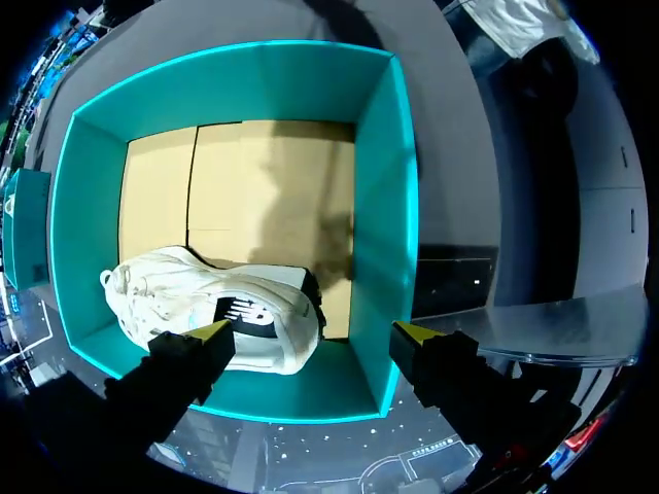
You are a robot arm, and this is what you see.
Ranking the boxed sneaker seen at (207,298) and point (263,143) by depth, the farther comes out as point (263,143).
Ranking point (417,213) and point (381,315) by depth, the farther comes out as point (381,315).
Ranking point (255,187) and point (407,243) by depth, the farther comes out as point (255,187).
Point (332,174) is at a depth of 0.254m.
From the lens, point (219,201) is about 0.243m away.
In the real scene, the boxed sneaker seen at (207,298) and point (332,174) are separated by 0.193m, point to point.
